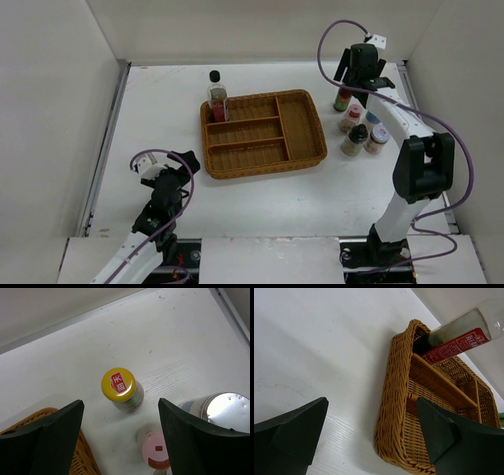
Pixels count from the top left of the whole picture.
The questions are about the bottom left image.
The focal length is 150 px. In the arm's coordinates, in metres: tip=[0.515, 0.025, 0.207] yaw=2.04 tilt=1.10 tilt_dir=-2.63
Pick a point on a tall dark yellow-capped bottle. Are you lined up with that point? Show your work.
Tall dark yellow-capped bottle: pixel (119, 387)
Going straight down, the gripper lands at: (120, 402)
Offset right in the picture ≈ 0.002 m
Offset up in the picture ≈ 0.011 m
Picture right, in the arm's axes = (cos(yaw), sin(yaw)) = (cos(2.04), sin(2.04)) = (-0.452, 0.892)
Picture up, in the arm's axes = (-sin(yaw), cos(yaw)) = (-0.892, -0.452)
Move = offset right * picture right + offset up * picture up = 0.002 * (-0.452, 0.892) + 0.011 * (-0.892, -0.452) = (-0.011, -0.003) m
Goal = tip + move = (0.515, 0.025) + (-0.011, -0.003) = (0.504, 0.022) m
Length of the move = sqrt((-0.011)^2 + (-0.003)^2) = 0.011 m
Lined up (within 0.02 m)? 0.011 < 0.02, so yes
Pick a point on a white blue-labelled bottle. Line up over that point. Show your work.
White blue-labelled bottle: pixel (224, 409)
Going straight down, the gripper lands at: (120, 402)
Offset right in the picture ≈ 0.112 m
Offset up in the picture ≈ -0.007 m
Picture right, in the arm's axes = (cos(yaw), sin(yaw)) = (cos(2.04), sin(2.04)) = (-0.452, 0.892)
Picture up, in the arm's axes = (-sin(yaw), cos(yaw)) = (-0.892, -0.452)
Move = offset right * picture right + offset up * picture up = 0.112 * (-0.452, 0.892) + (-0.007) * (-0.892, -0.452) = (-0.044, 0.103) m
Goal = tip + move = (0.515, 0.025) + (-0.044, 0.103) = (0.471, 0.128) m
Length of the move = sqrt((-0.044)^2 + 0.103^2) = 0.112 m
Lined up before the move (within 0.02 m)? 0.112 >= 0.02, so no
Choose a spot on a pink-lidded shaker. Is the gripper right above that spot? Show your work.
Pink-lidded shaker: pixel (155, 449)
Going straight down, the gripper lands at: (120, 402)
Offset right in the picture ≈ 0.036 m
Offset up in the picture ≈ -0.057 m
Picture right, in the arm's axes = (cos(yaw), sin(yaw)) = (cos(2.04), sin(2.04)) = (-0.452, 0.892)
Picture up, in the arm's axes = (-sin(yaw), cos(yaw)) = (-0.892, -0.452)
Move = offset right * picture right + offset up * picture up = 0.036 * (-0.452, 0.892) + (-0.057) * (-0.892, -0.452) = (0.035, 0.058) m
Goal = tip + move = (0.515, 0.025) + (0.035, 0.058) = (0.550, 0.083) m
Length of the move = sqrt(0.035^2 + 0.058^2) = 0.068 m
Lined up (within 0.02 m)? 0.068 >= 0.02, so no
